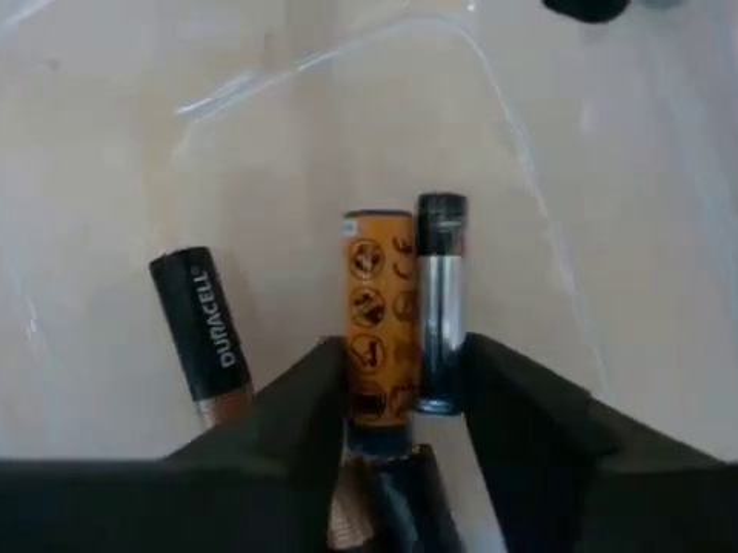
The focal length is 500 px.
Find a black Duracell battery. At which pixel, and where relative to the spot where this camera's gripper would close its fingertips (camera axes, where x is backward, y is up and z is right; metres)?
[205,334], offset (0.001, 0.006, -0.045)

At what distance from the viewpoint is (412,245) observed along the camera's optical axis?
100 millimetres

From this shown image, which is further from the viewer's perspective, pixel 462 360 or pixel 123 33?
pixel 123 33

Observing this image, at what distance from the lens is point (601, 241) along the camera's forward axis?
133 millimetres

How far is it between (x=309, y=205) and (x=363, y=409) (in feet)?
0.193

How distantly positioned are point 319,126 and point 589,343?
3.60 inches

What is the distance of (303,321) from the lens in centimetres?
12.7

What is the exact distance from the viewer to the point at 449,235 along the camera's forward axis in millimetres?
100

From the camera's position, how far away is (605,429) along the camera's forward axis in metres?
0.066

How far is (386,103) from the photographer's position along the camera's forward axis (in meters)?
0.136

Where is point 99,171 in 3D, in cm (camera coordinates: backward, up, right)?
(-13.0, 2.8, -7.2)

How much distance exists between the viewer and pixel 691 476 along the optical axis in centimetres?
4.5

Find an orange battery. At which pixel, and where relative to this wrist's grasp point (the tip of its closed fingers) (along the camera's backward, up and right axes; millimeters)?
(375, 332), offset (13, 8, -7)

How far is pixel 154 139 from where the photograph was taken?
0.132 m

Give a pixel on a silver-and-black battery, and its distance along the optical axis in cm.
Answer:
(440, 300), 9.9 cm

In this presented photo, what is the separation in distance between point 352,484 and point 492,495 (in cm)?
2.9

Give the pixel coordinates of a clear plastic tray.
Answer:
[54,125]

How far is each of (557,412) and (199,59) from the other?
12.6 centimetres

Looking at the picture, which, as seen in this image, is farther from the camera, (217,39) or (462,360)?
(217,39)

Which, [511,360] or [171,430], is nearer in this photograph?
[511,360]

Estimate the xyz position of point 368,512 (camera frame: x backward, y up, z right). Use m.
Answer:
(-0.105, -0.050, 0.000)
